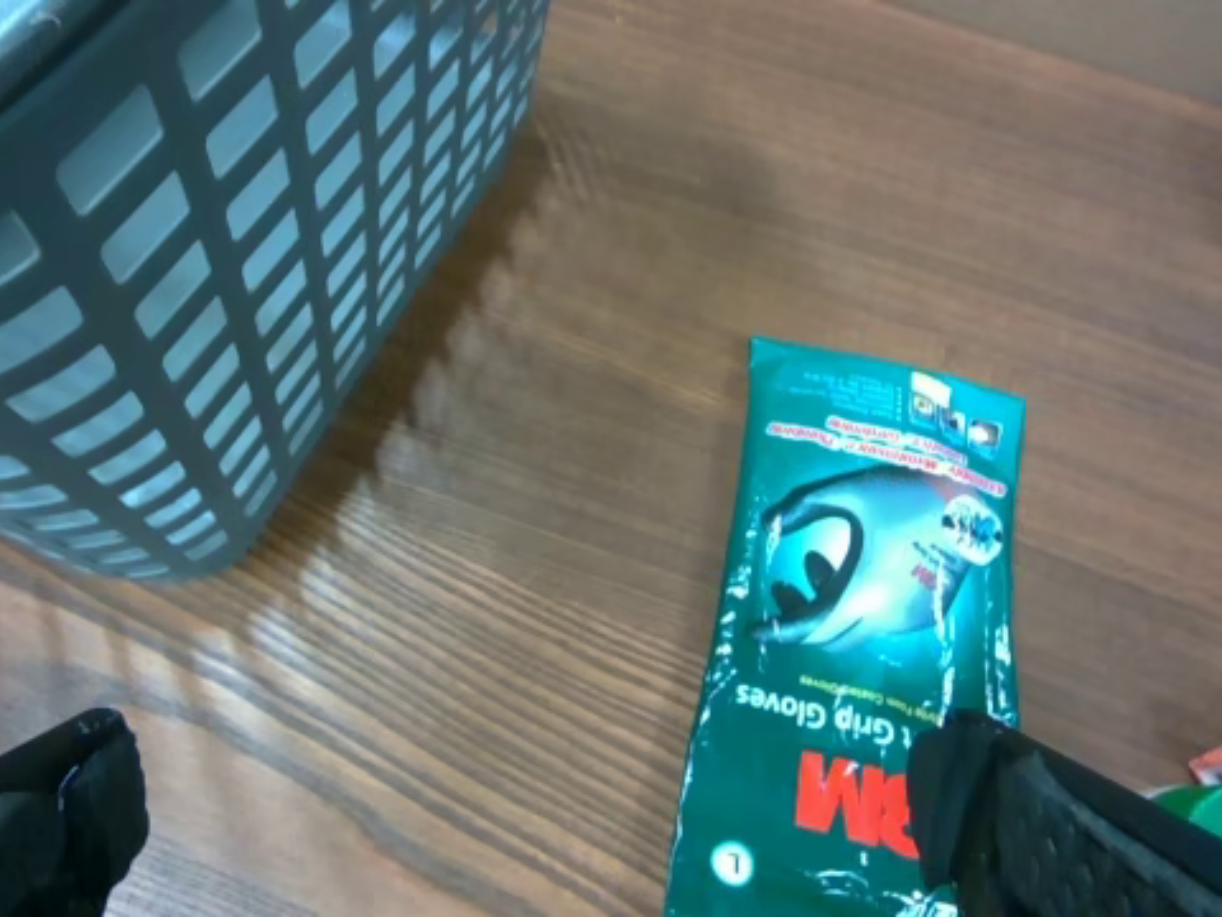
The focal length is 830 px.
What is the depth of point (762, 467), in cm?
38.8
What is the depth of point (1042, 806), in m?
0.076
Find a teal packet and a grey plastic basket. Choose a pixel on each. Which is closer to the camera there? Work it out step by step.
Teal packet: pixel (861, 635), depth ≈ 35.5 cm
Grey plastic basket: pixel (87, 258), depth ≈ 16.7 cm
Compare the depths: 16.7 < 35.5
Closer to the camera: grey plastic basket
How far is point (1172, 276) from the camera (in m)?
0.484
